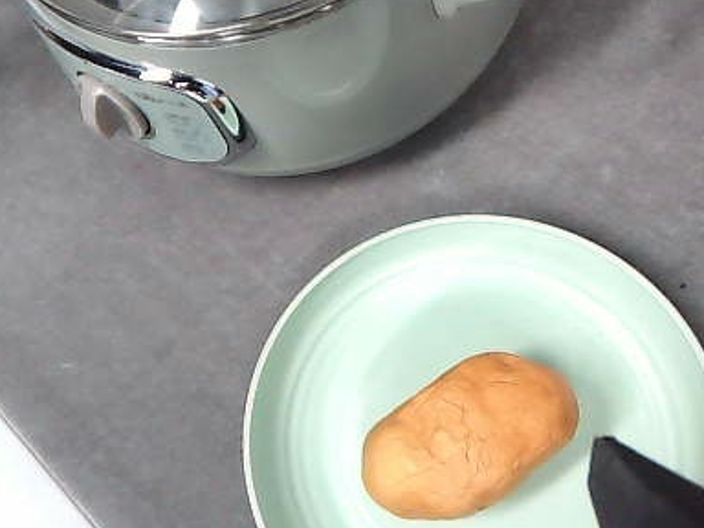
The direction the potato must move sideways to be horizontally centred in the image is left.
The potato sits, compared with the steamer, to the right in the photo.
Toward the potato, the steamer must move in the image in this vertical direction: down.
